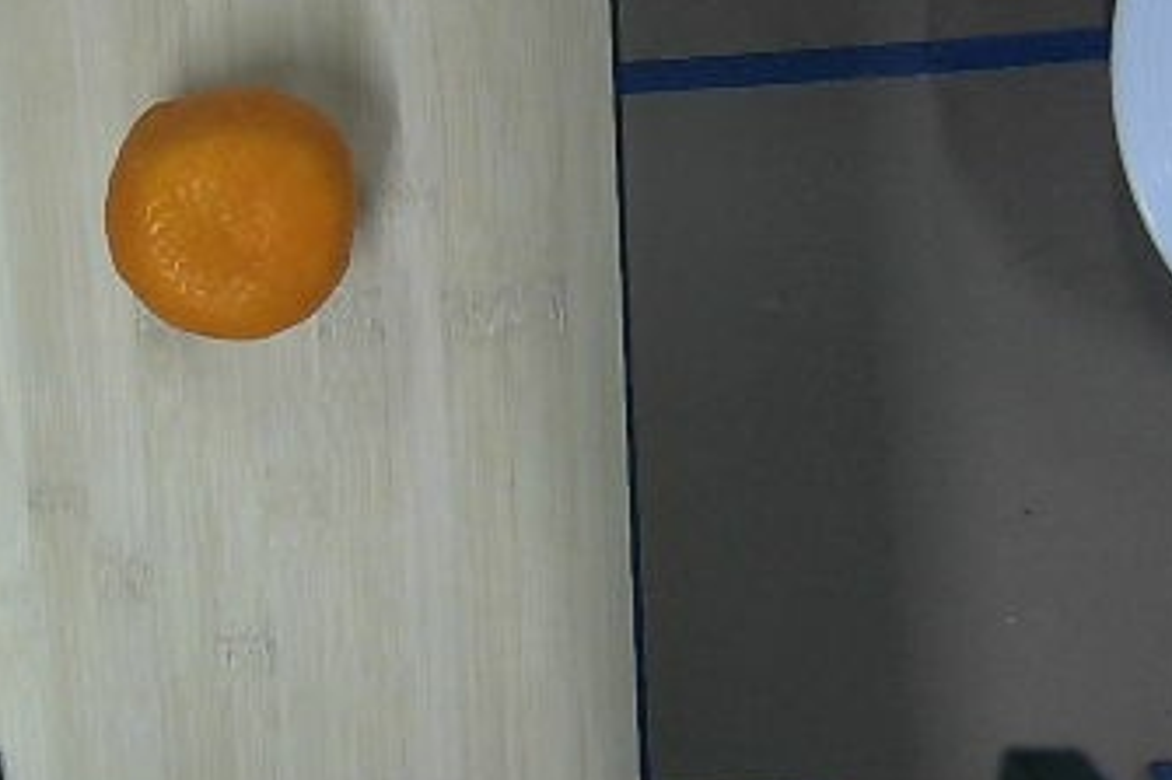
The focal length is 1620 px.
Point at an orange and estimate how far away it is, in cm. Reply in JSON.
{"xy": [229, 208], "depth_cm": 43.1}
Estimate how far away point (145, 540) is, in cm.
50.9
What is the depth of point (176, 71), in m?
0.490
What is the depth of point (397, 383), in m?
0.500
